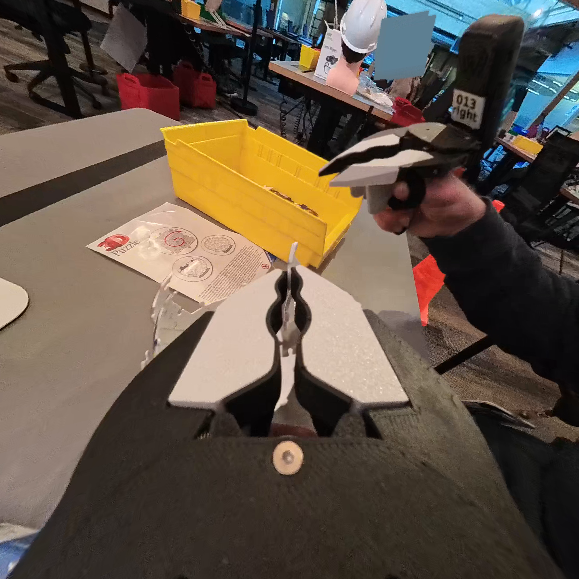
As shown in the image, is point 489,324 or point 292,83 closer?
point 489,324

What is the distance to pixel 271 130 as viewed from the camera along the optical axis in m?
3.124

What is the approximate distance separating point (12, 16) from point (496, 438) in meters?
3.228

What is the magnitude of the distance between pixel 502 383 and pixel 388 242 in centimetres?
139.5

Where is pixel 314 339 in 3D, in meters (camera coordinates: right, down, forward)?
(0.008, 0.017, 0.082)

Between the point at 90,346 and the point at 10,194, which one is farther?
the point at 10,194

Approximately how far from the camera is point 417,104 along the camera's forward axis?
2383 mm

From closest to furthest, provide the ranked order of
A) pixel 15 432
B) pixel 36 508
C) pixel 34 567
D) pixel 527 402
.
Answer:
pixel 34 567 < pixel 36 508 < pixel 15 432 < pixel 527 402

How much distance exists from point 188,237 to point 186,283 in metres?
0.094

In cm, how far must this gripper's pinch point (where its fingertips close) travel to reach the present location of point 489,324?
37.2

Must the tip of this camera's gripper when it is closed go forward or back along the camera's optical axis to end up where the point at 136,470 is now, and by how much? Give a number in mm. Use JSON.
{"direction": "back", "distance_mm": 92}

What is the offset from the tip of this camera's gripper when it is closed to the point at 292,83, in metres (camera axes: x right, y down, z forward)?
(0.015, -1.202, 1.289)

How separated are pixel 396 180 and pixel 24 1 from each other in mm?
2855

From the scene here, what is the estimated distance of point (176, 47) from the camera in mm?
2536

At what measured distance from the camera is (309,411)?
75mm

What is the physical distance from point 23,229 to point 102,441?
0.384 meters

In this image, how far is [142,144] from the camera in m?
0.512

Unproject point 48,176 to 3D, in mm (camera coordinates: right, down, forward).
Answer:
(-365, -171, 368)

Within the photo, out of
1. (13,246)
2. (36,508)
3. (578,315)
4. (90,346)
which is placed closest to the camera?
(36,508)

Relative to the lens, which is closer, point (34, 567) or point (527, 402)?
point (34, 567)

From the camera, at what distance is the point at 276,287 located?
0.109 m

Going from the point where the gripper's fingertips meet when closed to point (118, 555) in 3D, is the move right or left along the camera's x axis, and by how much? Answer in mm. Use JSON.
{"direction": "left", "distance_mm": 27}

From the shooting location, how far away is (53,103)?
1847 millimetres

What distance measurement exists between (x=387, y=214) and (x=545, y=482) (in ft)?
1.100

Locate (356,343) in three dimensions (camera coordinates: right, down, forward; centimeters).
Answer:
(2.2, 1.8, 8.0)

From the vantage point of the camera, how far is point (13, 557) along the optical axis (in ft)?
0.387

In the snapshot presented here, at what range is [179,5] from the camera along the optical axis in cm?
200.0
